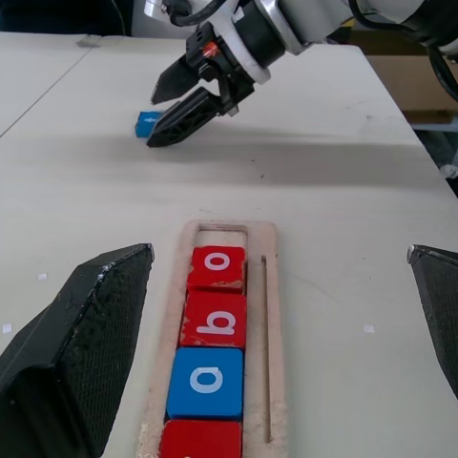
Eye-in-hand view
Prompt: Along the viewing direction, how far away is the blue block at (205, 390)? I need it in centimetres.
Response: roughly 16.1 centimetres

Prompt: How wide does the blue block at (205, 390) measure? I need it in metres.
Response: roughly 0.032 metres

